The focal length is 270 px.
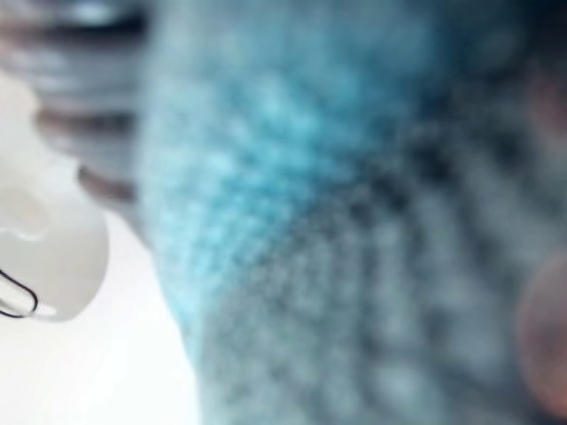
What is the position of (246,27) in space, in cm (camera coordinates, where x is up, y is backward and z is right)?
(3.1, -4.2, -0.5)

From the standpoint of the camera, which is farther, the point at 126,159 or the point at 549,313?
the point at 126,159

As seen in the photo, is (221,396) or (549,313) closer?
(549,313)

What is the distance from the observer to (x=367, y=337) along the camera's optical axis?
3.9 centimetres

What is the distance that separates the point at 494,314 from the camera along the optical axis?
0.03 metres

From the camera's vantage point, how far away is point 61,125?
79mm

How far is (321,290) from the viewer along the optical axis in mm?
44

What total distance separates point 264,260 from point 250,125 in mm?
30

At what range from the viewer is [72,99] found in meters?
0.06

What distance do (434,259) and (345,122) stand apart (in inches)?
1.17

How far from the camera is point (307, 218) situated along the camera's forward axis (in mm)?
57

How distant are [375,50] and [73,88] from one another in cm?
6.3

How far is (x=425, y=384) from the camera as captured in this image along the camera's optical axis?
3.4cm

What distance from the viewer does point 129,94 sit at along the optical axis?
0.07m

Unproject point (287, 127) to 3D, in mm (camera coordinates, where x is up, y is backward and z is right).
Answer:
(19, -53, 2)

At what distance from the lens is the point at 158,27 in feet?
0.17

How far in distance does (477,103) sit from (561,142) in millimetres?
13

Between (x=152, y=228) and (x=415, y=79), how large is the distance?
71mm

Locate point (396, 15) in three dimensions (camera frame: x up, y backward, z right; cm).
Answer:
(4.1, -5.3, 2.4)

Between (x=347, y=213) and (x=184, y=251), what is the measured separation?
46mm

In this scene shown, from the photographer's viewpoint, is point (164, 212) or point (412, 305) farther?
point (164, 212)
